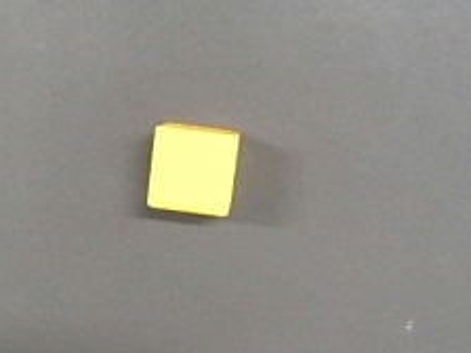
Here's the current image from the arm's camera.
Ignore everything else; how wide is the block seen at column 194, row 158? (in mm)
Probably around 50 millimetres.
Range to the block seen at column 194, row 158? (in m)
The depth is 0.50 metres.
